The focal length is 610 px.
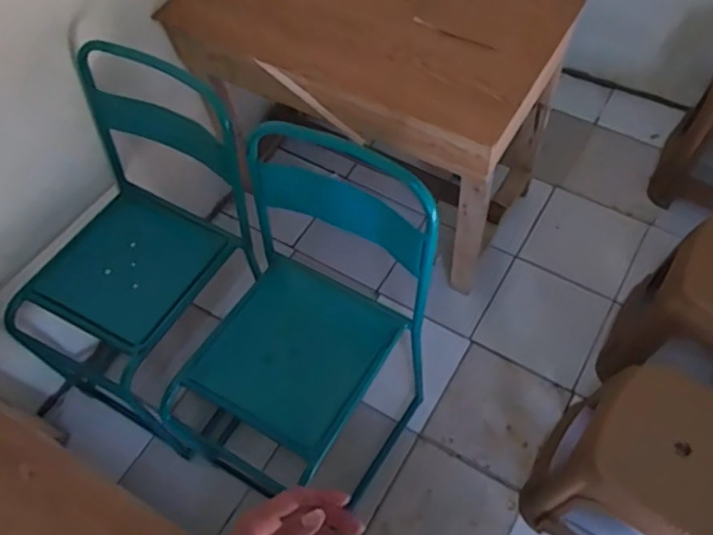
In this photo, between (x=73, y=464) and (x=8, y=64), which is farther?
(x=8, y=64)

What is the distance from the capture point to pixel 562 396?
1.538 m

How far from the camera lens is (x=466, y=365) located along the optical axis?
1627 millimetres

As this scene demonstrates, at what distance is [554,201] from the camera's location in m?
1.874

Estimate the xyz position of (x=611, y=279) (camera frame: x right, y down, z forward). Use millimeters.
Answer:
(733, 33, 1717)

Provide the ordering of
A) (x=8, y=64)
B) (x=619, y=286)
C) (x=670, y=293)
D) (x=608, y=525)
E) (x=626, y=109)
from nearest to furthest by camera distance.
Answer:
1. (x=8, y=64)
2. (x=670, y=293)
3. (x=608, y=525)
4. (x=619, y=286)
5. (x=626, y=109)

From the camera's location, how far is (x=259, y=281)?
1332 mm

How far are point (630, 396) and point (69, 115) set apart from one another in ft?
4.095

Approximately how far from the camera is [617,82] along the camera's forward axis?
2.073m

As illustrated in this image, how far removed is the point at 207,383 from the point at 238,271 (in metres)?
0.647

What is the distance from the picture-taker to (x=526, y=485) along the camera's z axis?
1446 mm

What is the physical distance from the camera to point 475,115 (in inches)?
47.45

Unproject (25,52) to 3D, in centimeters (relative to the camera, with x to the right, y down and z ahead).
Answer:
(-59.3, -38.6, 113.0)

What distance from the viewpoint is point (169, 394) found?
1.204 m

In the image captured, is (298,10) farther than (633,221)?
No

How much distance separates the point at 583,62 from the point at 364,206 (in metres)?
1.384

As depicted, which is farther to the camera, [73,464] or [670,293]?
[670,293]

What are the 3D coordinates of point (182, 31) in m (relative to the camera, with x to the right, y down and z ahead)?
(-0.387, -0.527, 1.385)

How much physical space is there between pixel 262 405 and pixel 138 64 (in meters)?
0.726

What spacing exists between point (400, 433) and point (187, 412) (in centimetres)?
55.7

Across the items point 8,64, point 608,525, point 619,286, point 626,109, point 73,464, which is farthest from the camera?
point 626,109

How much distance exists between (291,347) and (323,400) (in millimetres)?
138

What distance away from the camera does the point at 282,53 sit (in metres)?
1.464
